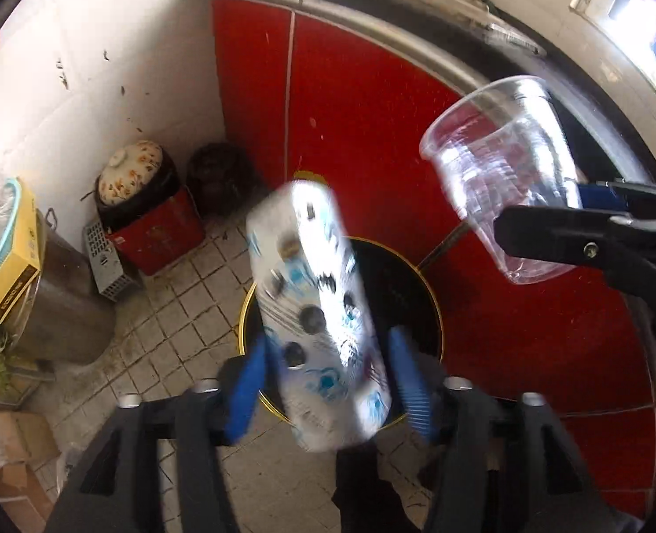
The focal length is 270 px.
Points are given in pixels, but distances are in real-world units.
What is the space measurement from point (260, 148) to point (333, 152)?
0.33m

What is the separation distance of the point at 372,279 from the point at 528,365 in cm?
29.9

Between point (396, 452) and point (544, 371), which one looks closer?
point (544, 371)

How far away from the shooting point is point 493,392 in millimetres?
444

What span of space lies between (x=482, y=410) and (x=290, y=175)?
2.120 feet

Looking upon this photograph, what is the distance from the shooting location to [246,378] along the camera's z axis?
8.9 cm

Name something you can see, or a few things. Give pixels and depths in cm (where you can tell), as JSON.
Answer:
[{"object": "metal container", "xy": [68, 306]}, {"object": "tiled floor", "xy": [187, 306], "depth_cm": 75.4}]

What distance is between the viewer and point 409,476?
0.62 m

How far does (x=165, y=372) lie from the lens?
660 mm

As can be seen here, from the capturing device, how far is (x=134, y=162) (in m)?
0.53

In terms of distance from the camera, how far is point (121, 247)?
1.932ft

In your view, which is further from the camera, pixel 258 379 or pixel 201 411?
pixel 258 379

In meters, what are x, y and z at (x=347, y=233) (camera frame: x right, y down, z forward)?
(0.042, -0.071, 0.581)

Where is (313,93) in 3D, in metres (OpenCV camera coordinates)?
(-0.024, -0.285, 0.382)

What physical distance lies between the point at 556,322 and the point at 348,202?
409 millimetres

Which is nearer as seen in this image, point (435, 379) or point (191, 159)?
point (435, 379)

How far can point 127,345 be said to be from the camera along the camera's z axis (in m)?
0.67

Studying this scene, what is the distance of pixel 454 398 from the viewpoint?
2.84 inches
